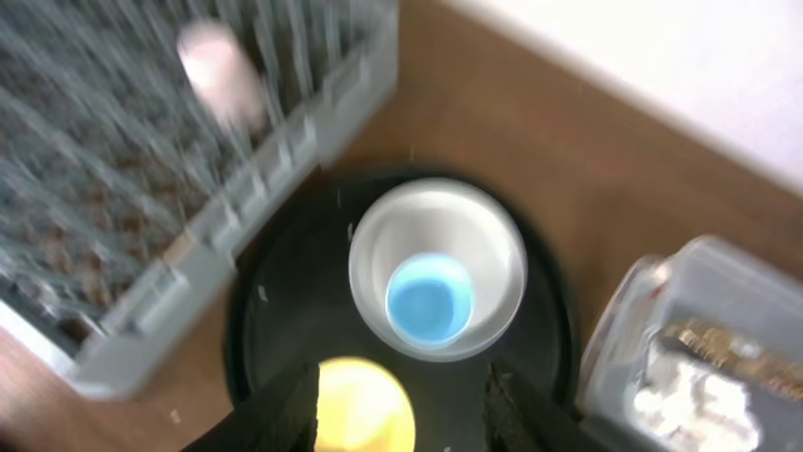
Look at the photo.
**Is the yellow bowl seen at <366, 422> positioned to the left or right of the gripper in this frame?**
My answer: left.

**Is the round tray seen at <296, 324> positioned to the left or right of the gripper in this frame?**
My answer: left.

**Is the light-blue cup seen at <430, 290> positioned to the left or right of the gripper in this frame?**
My answer: right.

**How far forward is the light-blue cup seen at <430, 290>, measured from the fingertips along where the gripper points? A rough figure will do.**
Close to 30 cm.

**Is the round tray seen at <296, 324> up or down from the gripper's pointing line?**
For pointing at the round tray seen at <296, 324>, the required vertical shift in the gripper frame is down.

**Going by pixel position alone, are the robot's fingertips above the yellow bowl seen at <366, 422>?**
Yes.

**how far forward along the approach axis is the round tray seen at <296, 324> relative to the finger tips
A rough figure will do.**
27 cm from the fingertips.

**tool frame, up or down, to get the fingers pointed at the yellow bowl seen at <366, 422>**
For pointing at the yellow bowl seen at <366, 422>, the required vertical shift in the gripper frame is down.

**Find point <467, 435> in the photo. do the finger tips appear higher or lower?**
In the photo, the finger tips appear higher than point <467, 435>.

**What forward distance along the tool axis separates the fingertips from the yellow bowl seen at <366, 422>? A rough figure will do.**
21 cm in the pointing direction.

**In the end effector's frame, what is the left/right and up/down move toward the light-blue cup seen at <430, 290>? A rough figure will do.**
Move the gripper 3 cm right and 18 cm down.

